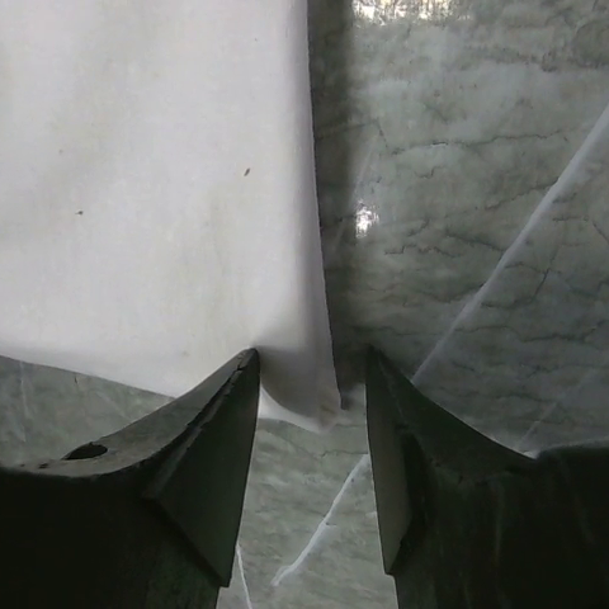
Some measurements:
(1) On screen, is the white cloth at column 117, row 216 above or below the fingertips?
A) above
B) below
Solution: A
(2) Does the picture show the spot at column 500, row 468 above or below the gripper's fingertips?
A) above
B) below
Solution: B
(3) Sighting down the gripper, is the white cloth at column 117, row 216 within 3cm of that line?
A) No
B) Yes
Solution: A
